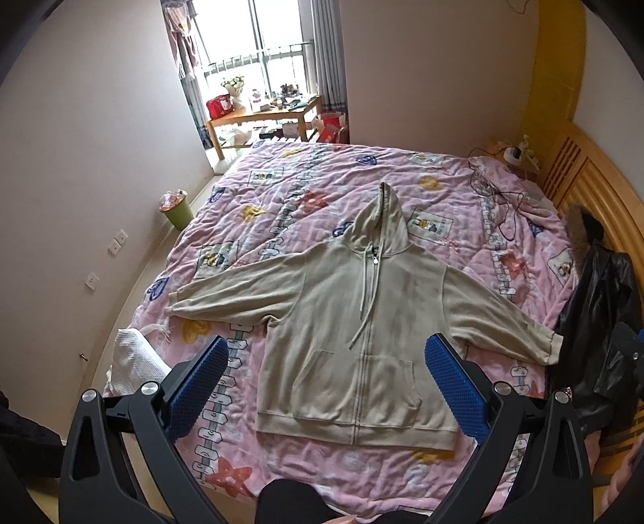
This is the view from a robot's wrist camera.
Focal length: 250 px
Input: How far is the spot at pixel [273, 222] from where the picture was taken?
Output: As far as I can tell, the spot at pixel [273, 222] is 103.7 cm from the camera.
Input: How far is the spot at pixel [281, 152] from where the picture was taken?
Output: As far as I can tell, the spot at pixel [281, 152] is 148.5 cm from the camera.
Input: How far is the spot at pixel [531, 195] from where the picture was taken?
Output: As far as I can tell, the spot at pixel [531, 195] is 99.1 cm from the camera.
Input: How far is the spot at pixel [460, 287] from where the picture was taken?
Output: As far as I can tell, the spot at pixel [460, 287] is 77.7 cm from the camera.
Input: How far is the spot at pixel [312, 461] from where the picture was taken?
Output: As far as I can tell, the spot at pixel [312, 461] is 51.0 cm from the camera.
